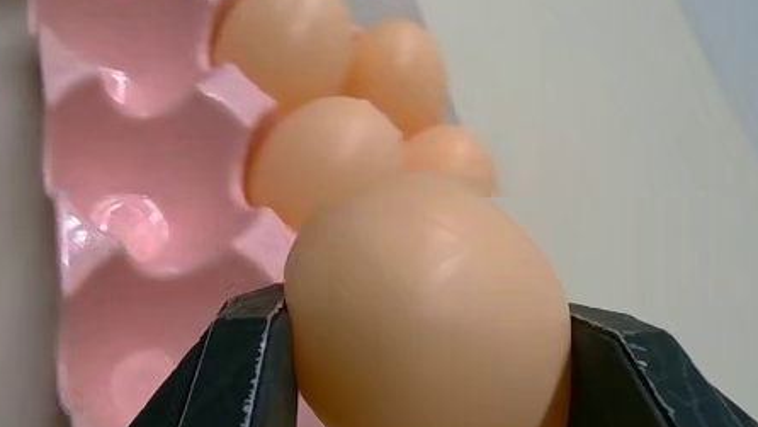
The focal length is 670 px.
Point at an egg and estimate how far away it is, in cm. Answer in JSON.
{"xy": [429, 308], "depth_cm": 8.0}
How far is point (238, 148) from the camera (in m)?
0.168
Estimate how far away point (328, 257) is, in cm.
8.6
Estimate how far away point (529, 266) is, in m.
0.088
